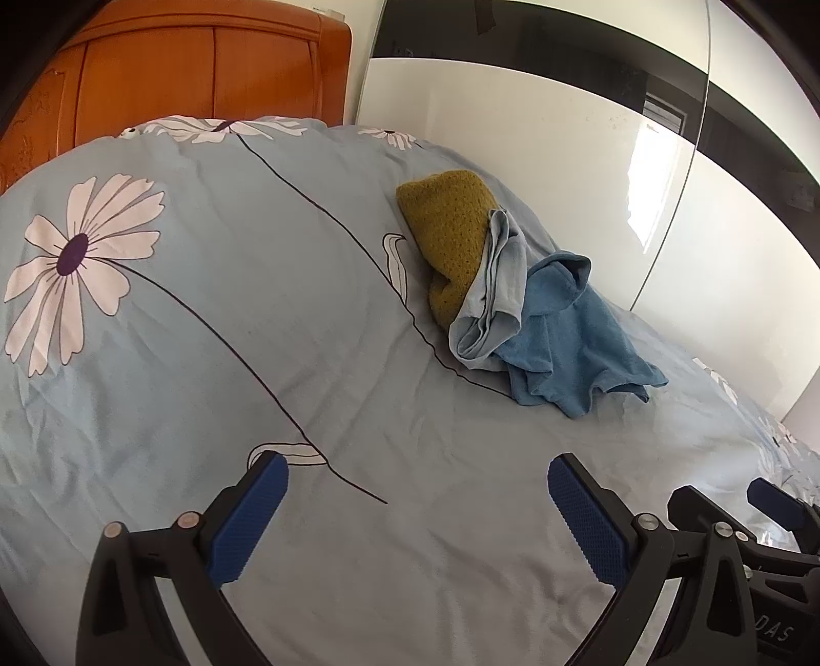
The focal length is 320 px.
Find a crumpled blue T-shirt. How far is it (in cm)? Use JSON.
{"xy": [568, 333], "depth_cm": 40.4}
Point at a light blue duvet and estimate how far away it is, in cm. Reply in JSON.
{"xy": [204, 333], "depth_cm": 19.7}
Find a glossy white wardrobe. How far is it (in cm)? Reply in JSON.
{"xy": [537, 153], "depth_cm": 72.6}
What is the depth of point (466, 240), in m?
0.309
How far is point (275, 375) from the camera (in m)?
0.231
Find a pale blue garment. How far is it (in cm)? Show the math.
Pixel: (495, 292)
Endpoints: (472, 283), (524, 302)
Size in pixels = sqrt((524 - 472)^2 + (302 - 283)^2) = 55 px
True size ≈ 5.7 cm
Depth = focal length * true size / size in pixels = 320 * 5.7 / 55 = 33.2 cm
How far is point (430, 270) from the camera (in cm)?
37.1
